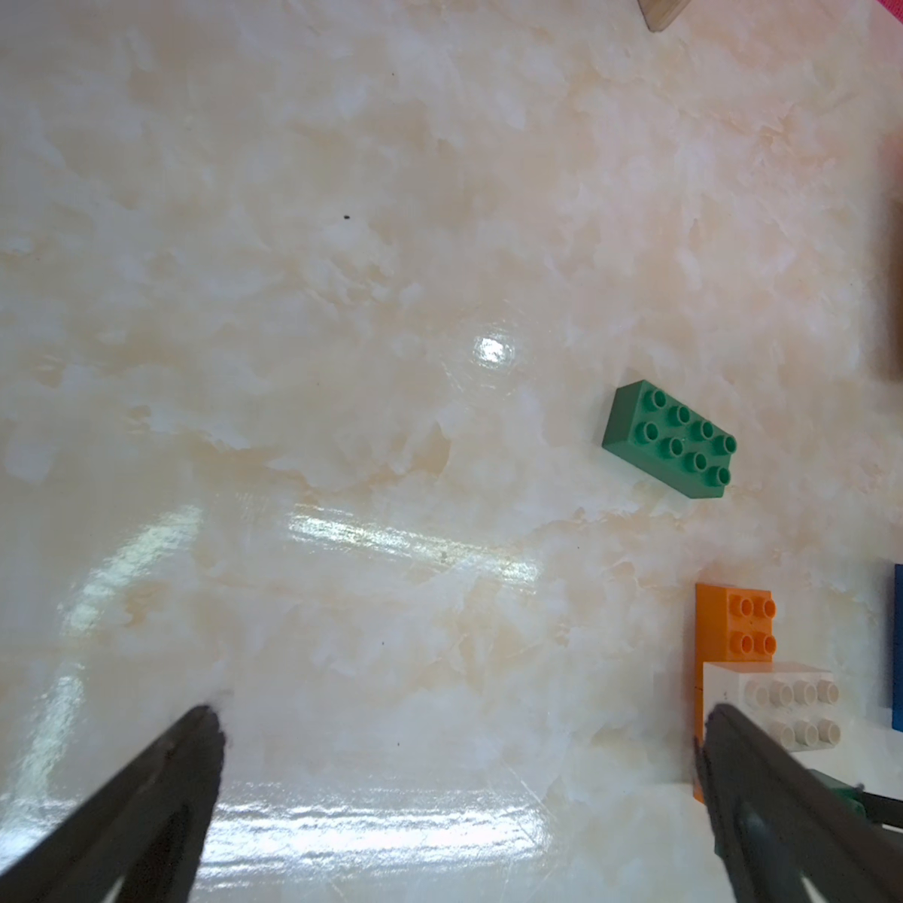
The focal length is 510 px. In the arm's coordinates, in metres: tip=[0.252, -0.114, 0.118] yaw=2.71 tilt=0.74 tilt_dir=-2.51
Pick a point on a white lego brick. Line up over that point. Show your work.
White lego brick: at (784, 694)
Where the gripper would land: (352, 628)
Error right in the image: about 0.181 m
Error up in the image: about -0.032 m
Image right, in the arm's axes = (cos(yaw), sin(yaw)) = (cos(2.71), sin(2.71)) = (-0.908, 0.418)
Image up, in the arm's axes = (-sin(yaw), cos(yaw)) = (-0.418, -0.908)
Move = error right * image right + error up * image up = 0.181 * (-0.908, 0.418) + (-0.032) * (-0.418, -0.908) = (-0.151, 0.105) m
Goal = tip + move = (0.252, -0.114) + (-0.151, 0.105) = (0.101, -0.009) m
Length of the move = sqrt((-0.151)^2 + 0.105^2) = 0.184 m
Already lined up (within 0.02 m)? 0.184 >= 0.02, so no
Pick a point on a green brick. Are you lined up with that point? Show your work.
Green brick: at (664, 437)
Where the gripper would land: (352, 628)
Error right in the image: about 0.143 m
Error up in the image: about 0.075 m
Image right, in the arm's axes = (cos(yaw), sin(yaw)) = (cos(2.71), sin(2.71)) = (-0.908, 0.418)
Image up, in the arm's axes = (-sin(yaw), cos(yaw)) = (-0.418, -0.908)
Move = error right * image right + error up * image up = 0.143 * (-0.908, 0.418) + 0.075 * (-0.418, -0.908) = (-0.161, -0.008) m
Goal = tip + move = (0.252, -0.114) + (-0.161, -0.008) = (0.091, -0.122) m
Length of the move = sqrt((-0.161)^2 + (-0.008)^2) = 0.161 m
Lined up (within 0.02 m)? 0.161 >= 0.02, so no
